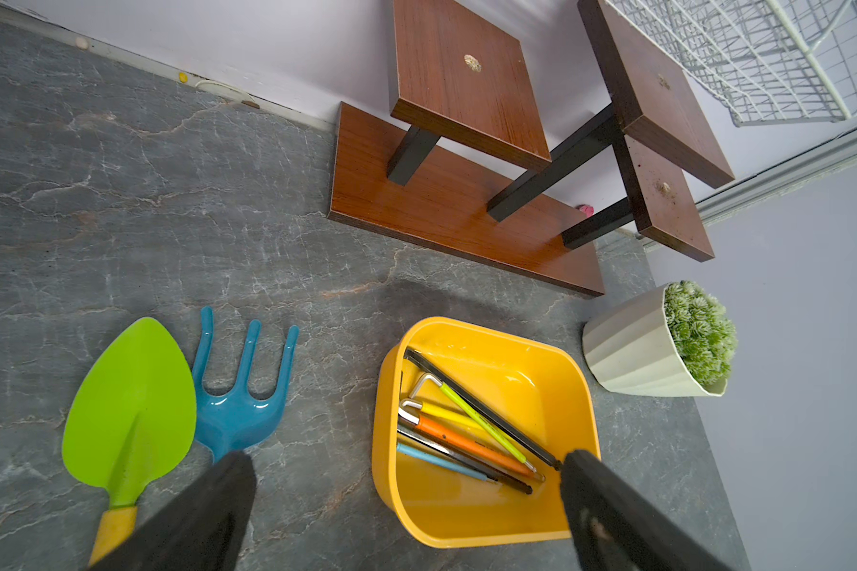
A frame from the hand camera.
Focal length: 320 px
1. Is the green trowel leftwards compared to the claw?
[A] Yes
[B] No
A
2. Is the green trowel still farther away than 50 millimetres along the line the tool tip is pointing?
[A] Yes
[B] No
A
